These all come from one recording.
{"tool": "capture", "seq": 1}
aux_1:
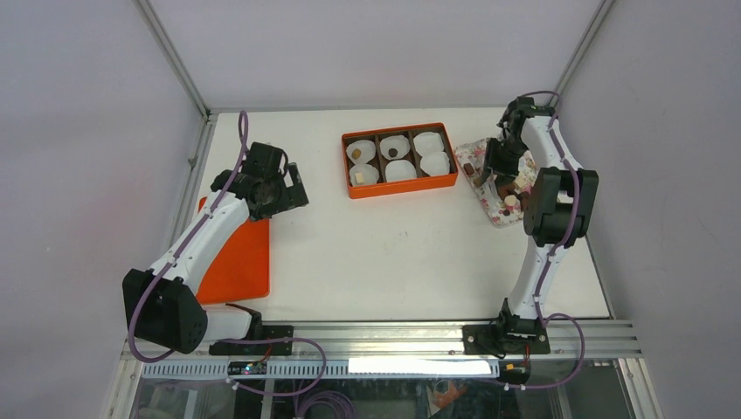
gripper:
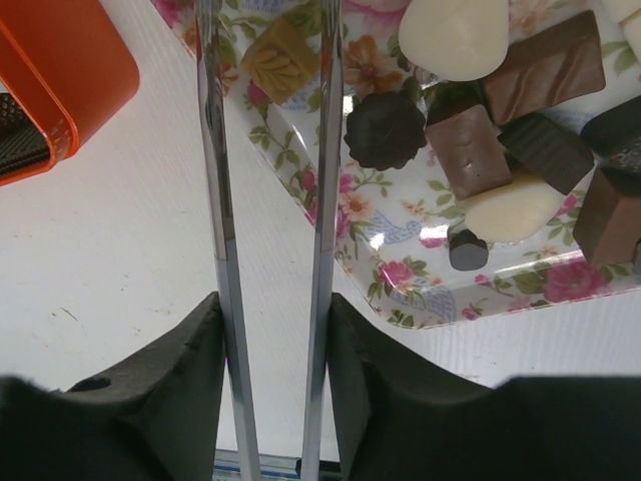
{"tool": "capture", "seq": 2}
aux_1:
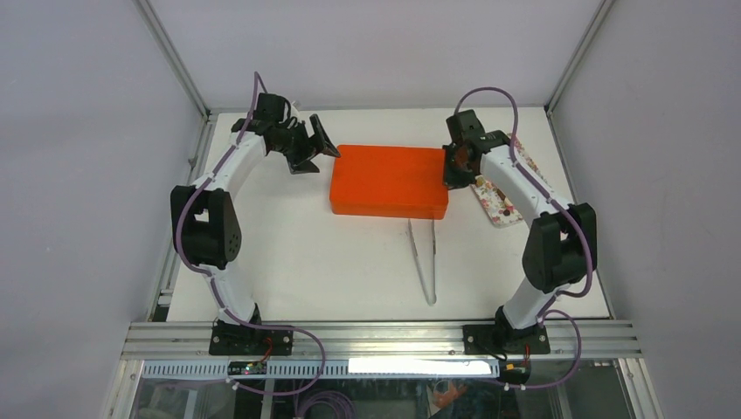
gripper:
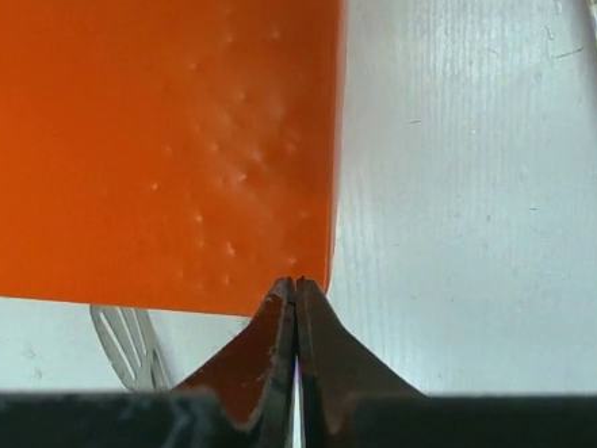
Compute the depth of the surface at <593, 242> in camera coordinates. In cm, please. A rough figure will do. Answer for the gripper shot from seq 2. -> 25cm
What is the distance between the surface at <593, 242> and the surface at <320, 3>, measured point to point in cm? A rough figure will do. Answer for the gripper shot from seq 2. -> 17cm
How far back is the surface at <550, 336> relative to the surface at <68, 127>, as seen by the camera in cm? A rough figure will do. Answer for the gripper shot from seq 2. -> 9cm
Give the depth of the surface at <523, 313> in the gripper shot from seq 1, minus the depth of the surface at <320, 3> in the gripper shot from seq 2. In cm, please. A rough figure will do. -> 8cm
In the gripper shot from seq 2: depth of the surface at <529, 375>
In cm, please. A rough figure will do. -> 29cm
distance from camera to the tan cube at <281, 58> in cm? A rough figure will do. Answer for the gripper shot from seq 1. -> 15cm
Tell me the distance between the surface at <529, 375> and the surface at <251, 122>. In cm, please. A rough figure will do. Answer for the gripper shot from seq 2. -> 20cm
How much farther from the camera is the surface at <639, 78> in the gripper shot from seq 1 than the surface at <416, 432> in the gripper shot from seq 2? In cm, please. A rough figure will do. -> 12cm
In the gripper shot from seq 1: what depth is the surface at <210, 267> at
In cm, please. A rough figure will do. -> 26cm
